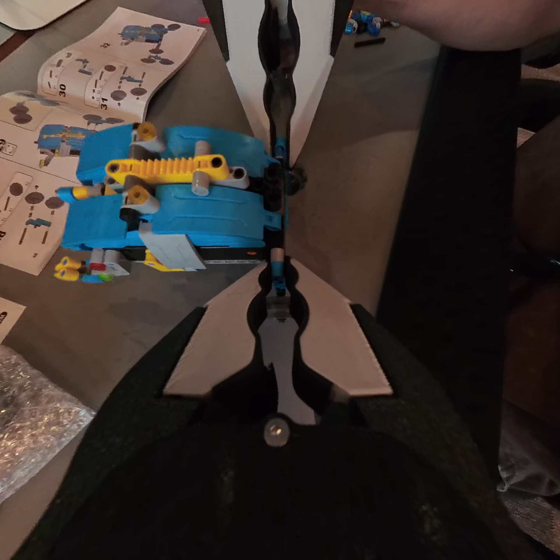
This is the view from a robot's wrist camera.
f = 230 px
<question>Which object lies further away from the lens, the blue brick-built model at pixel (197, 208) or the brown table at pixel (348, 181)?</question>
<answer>the brown table</answer>
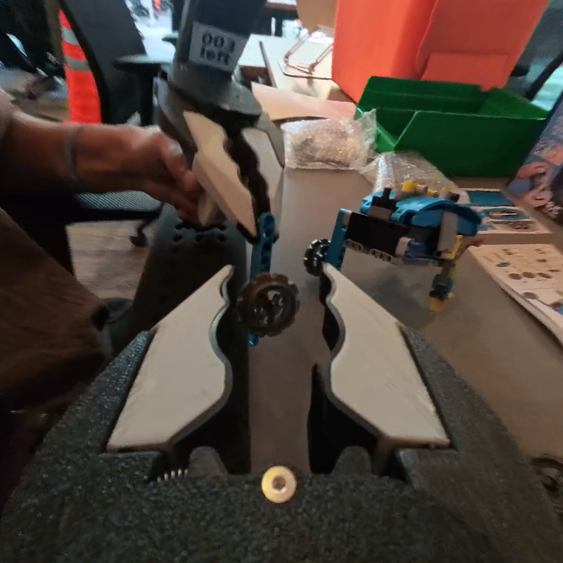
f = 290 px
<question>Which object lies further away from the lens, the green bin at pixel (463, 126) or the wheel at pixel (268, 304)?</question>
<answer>the green bin</answer>
